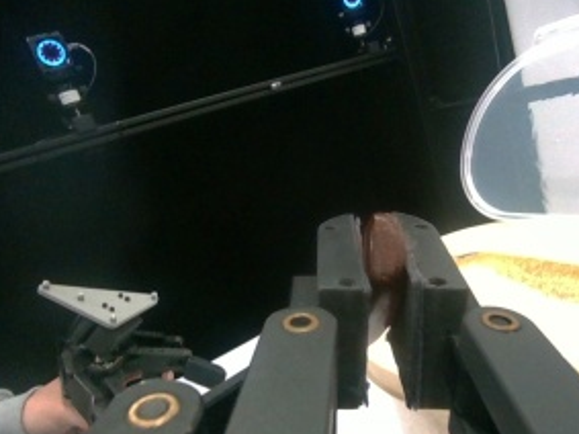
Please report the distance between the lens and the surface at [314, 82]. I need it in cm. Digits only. 137.6
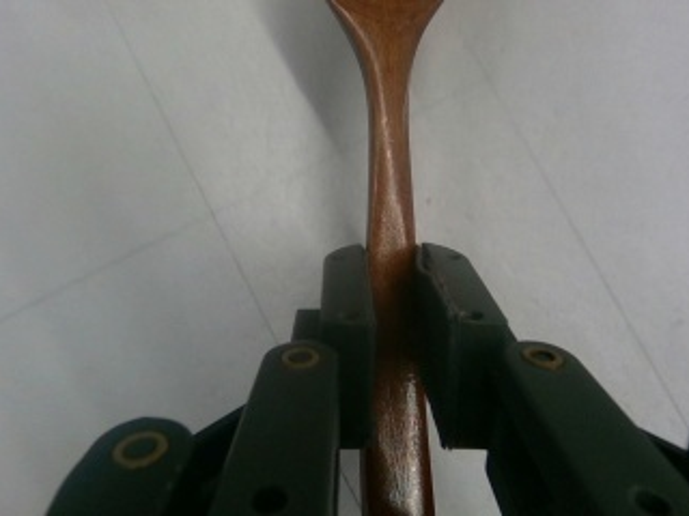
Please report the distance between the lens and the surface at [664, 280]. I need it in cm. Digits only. 13.8
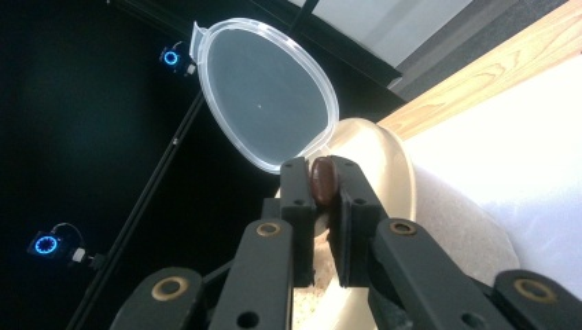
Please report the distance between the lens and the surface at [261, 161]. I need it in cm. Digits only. 31.8
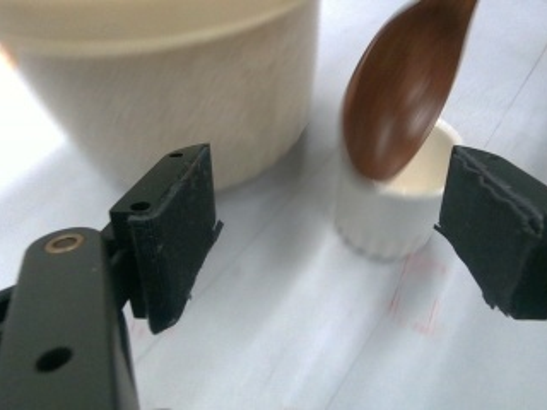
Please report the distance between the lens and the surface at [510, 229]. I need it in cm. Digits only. 8.0
